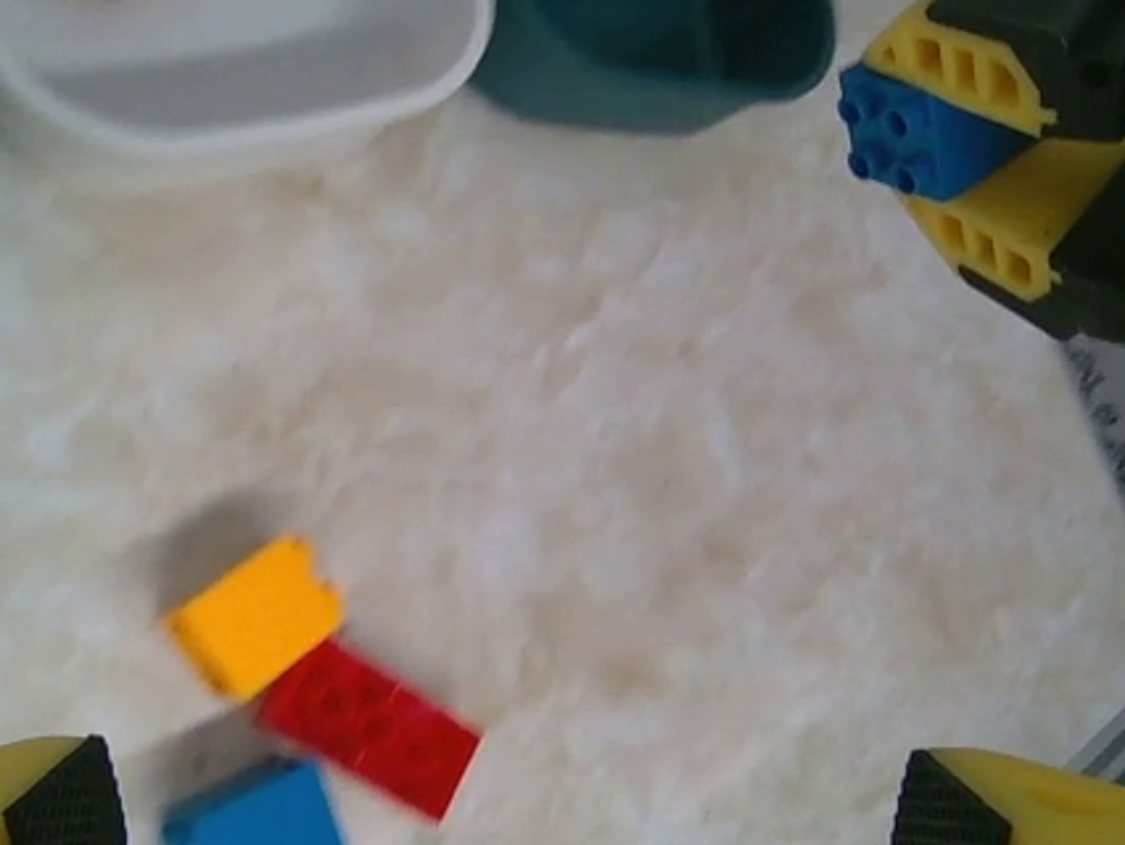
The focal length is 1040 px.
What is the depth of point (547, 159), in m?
0.420
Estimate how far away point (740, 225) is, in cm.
46.5
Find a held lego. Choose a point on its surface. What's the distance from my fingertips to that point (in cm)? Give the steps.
Where the fingertips would meet: at (509, 794), depth: about 9.4 cm
Held lego: at (936, 130), depth: about 24.8 cm
Ahead = object depth - fingertip depth = 24.8 - 9.4 = 15.4 cm
Right of the fingertips: about 10.4 cm
Down from the fingertips: about -10.3 cm
Total distance = sqrt(ahead^2 + right^2 + down^2) = sqrt(15.4^2 + 10.4^2 + (-10.3)^2) = 21.2 cm
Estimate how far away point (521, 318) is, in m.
0.398
